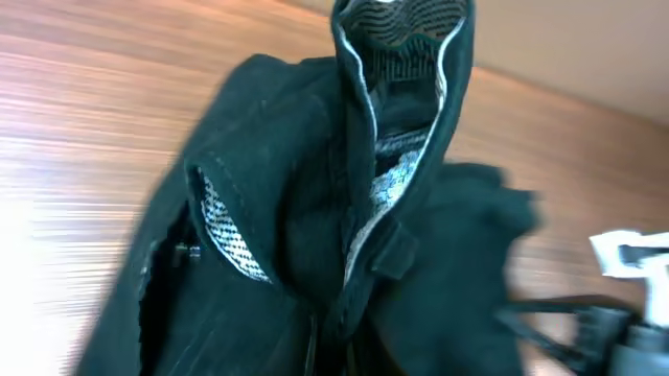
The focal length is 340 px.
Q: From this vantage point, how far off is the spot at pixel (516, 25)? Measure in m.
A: 0.350 meters
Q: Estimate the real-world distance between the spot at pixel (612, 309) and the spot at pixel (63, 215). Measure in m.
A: 0.409 meters
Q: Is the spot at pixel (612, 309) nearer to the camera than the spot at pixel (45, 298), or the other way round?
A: the spot at pixel (45, 298)
